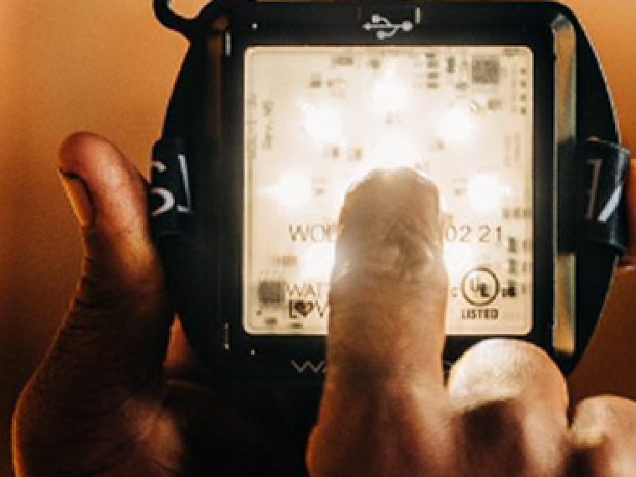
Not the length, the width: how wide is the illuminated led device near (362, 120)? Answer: ~90 mm
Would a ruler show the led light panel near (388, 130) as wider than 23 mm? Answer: yep
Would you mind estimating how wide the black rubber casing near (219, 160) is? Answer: ~90 mm
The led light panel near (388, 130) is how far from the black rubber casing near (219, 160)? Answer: ~33 mm
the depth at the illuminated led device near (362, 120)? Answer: ~307 mm
